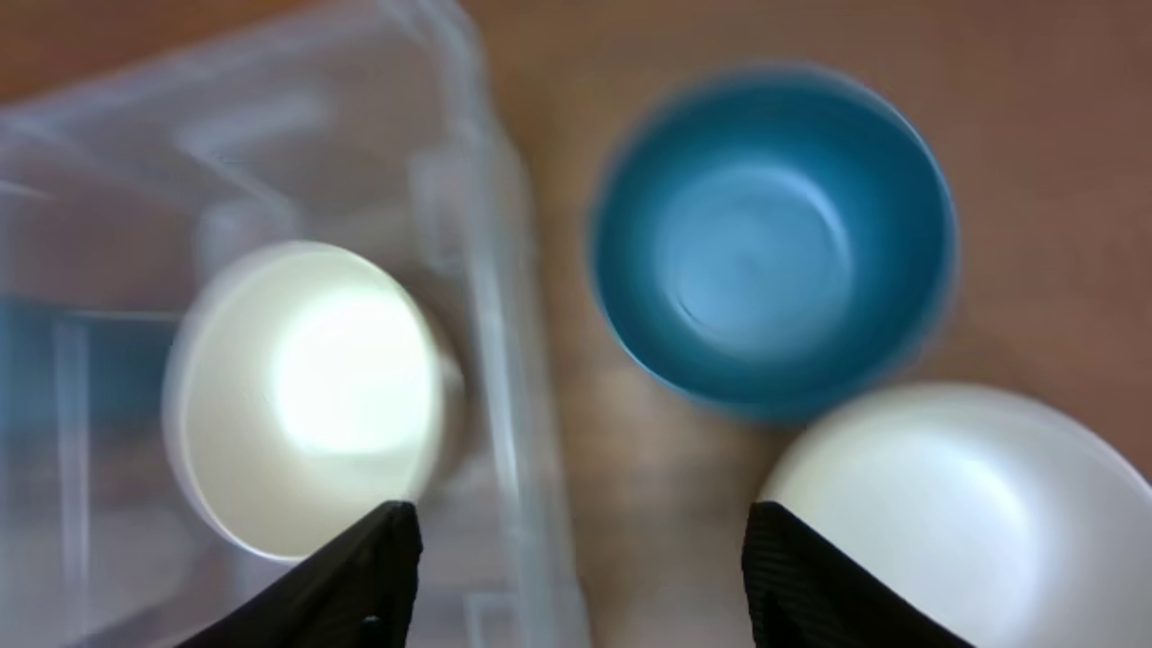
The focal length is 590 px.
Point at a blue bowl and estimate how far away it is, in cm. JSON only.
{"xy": [774, 222], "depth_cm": 33.6}
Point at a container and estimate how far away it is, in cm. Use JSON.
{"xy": [306, 132], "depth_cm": 33.1}
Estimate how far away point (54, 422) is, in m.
0.31
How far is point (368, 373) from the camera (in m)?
0.36
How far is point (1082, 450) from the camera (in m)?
0.24
